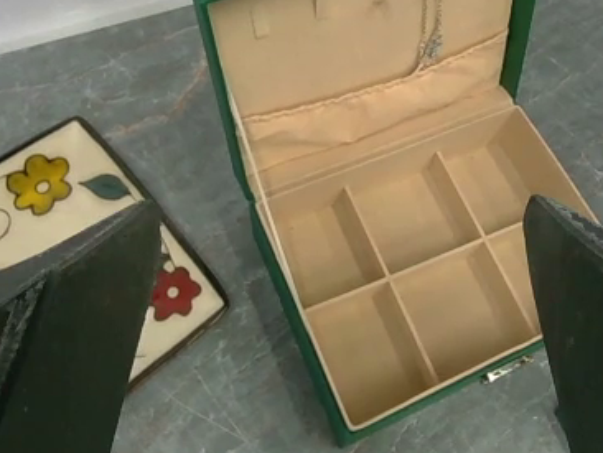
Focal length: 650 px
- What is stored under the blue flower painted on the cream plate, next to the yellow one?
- There is no blue flower on the plate; the flower besides the yellow one is red.
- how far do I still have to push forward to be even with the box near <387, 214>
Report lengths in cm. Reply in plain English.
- Looks like 20.2 centimeters.
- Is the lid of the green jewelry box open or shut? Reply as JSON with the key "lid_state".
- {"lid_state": "open"}
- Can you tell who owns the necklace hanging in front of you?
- No, I can't tell who owns the necklace from this photo.
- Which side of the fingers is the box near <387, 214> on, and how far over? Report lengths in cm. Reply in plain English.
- 3.5 centimeters right.
